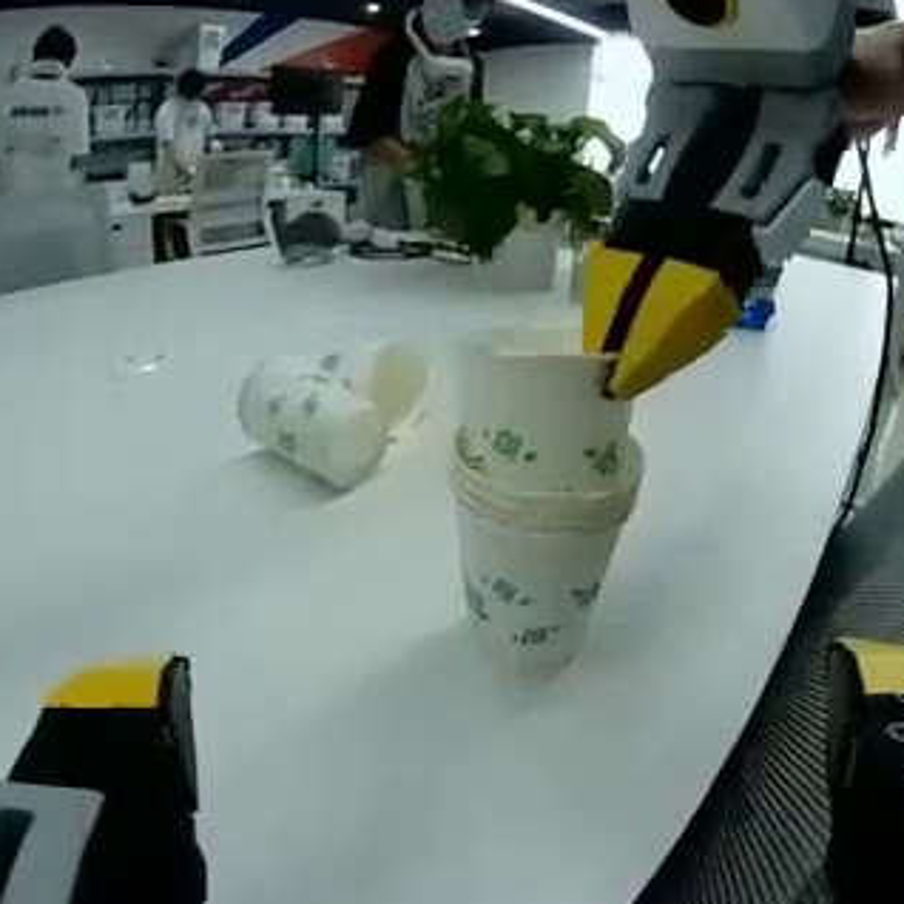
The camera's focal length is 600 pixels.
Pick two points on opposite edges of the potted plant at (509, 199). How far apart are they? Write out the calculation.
Physical size ~ 26.1 cm
Edges: (499, 275), (522, 114)
Size in the image = sqrt((522 - 499)**2 + (275 - 114)**2) = 163 px
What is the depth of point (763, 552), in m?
0.322
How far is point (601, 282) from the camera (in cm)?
20.0
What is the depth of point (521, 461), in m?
0.194
